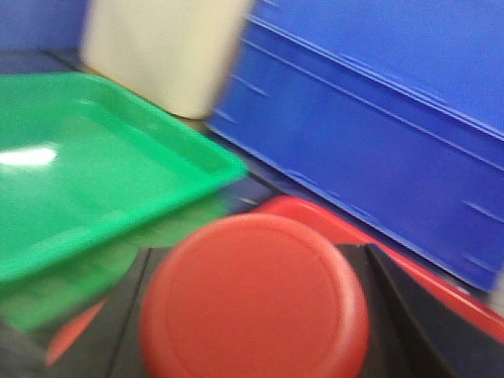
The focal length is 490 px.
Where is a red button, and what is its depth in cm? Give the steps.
Location: (253, 319)
Edges: (142, 309), (366, 309)
Span in pixels = 366 - 142 = 224 px
True span: about 3.5 cm
Depth = focal length * true span / span in pixels = 490 * 3.5 / 224 = 7.7 cm
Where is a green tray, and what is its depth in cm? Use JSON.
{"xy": [57, 162], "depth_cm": 47.1}
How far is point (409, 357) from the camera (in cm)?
8.5
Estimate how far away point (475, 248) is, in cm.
52.7
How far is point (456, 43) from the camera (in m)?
0.509
